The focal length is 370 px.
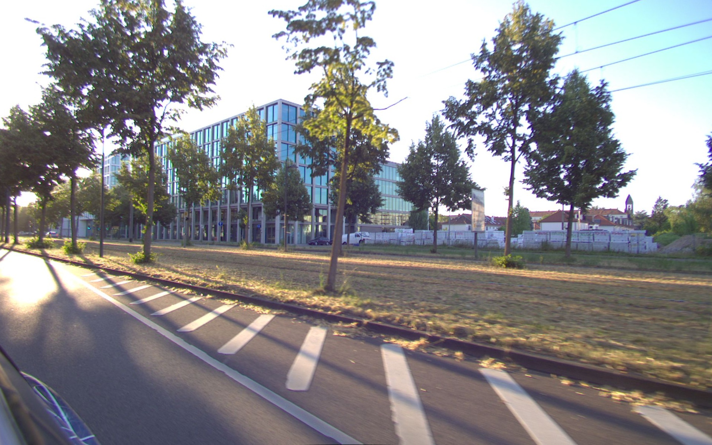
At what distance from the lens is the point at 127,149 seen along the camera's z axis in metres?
13.5

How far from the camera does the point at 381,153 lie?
71.5 feet

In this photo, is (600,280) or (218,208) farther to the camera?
(218,208)

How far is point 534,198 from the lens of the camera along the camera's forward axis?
26.4 meters

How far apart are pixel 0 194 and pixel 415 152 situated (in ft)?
140

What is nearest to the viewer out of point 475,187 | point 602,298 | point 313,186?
point 602,298

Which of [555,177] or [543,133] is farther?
[555,177]

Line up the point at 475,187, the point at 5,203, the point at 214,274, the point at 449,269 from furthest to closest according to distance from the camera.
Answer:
the point at 5,203 → the point at 475,187 → the point at 449,269 → the point at 214,274

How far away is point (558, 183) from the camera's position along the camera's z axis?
25825 mm

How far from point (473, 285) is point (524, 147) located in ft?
29.8

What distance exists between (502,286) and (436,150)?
884 inches

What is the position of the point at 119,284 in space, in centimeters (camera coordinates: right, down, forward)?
(-625, 167, 999)

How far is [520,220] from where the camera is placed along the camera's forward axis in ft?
175

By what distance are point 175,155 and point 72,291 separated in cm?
2879

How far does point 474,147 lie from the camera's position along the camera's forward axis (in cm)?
1758

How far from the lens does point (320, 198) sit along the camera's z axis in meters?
71.3

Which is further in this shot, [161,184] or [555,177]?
[161,184]

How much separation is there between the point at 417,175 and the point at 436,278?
20.7 m

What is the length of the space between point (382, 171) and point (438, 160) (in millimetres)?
8578

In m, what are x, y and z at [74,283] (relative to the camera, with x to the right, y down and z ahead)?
(-7.88, 1.72, 10.57)

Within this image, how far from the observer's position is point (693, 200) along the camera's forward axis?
57.3m

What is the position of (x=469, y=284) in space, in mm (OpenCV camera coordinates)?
(3085, 1598, 9607)

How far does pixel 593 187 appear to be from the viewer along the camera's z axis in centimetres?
2249
